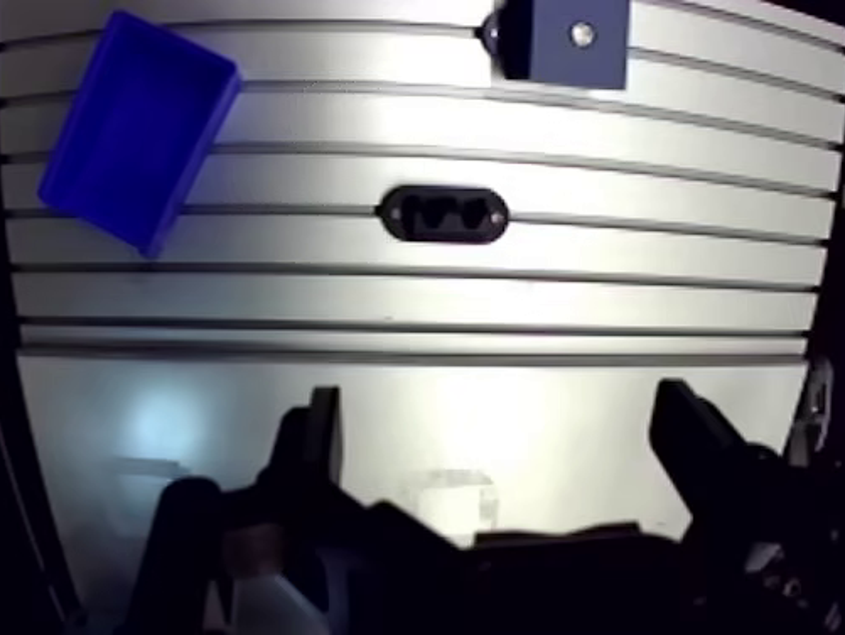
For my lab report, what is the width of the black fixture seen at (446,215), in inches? about 1.8 in
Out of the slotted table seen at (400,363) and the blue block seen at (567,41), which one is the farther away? the slotted table
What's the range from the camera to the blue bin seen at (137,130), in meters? about 0.483 m
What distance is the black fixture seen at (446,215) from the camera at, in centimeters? about 50.5 cm
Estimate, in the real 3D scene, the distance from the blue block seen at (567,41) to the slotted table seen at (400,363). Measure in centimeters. about 29.7 cm
